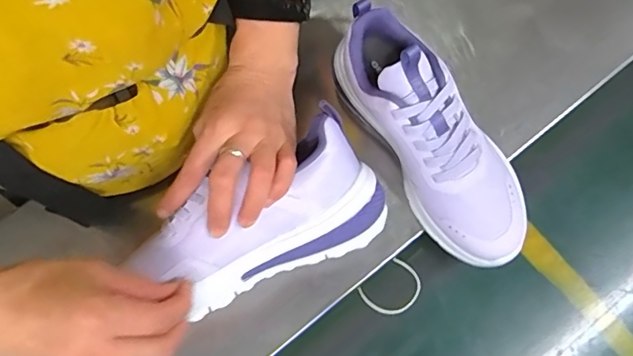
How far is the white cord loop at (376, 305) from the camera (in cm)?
47.0
